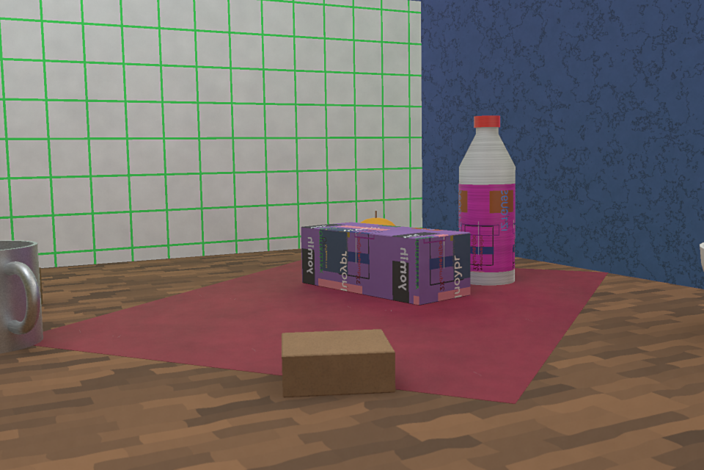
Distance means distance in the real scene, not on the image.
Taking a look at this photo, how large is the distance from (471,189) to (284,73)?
475 millimetres

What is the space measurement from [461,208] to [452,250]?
11.1cm

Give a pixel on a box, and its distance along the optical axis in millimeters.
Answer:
(336, 363), 478 millimeters

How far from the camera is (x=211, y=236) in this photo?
46.70 inches

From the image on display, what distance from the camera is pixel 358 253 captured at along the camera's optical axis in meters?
0.827

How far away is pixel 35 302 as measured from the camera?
0.580 m

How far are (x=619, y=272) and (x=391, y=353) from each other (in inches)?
158.79

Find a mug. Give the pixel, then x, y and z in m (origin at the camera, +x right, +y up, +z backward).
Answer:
(16, 297), at (-0.270, -0.051, -0.606)

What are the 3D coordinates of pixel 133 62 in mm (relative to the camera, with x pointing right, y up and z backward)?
(-323, 255, -1110)

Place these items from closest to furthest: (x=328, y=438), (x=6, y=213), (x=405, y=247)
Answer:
(x=328, y=438)
(x=405, y=247)
(x=6, y=213)

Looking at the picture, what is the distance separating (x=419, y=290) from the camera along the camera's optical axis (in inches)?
29.94

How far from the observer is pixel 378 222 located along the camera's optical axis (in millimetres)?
1046

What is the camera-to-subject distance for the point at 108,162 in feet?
3.628

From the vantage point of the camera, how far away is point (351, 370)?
47.9cm

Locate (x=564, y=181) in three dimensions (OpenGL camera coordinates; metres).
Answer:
(1.266, 0.321, -4.483)

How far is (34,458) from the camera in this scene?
0.387m

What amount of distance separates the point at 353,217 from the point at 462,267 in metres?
0.513

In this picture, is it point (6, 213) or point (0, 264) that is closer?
point (0, 264)
